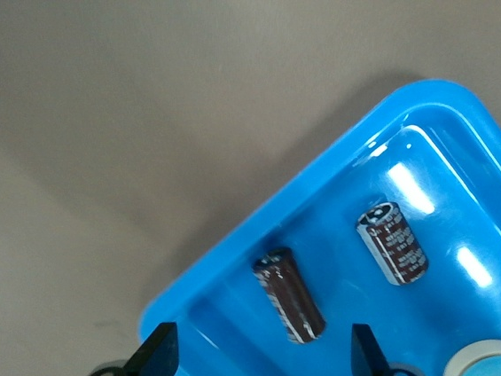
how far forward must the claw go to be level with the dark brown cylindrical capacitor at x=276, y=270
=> 2.1 inches or so.
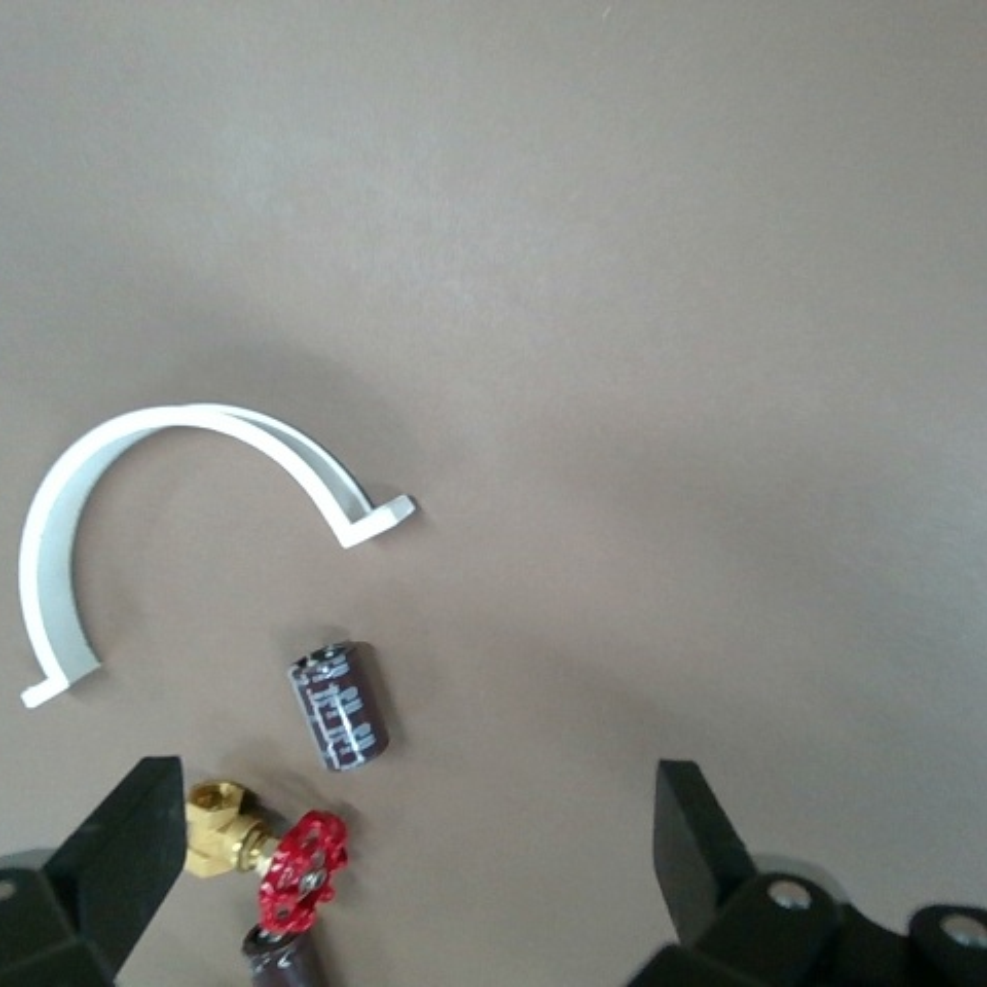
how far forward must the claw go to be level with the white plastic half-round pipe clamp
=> 7.4 inches or so.
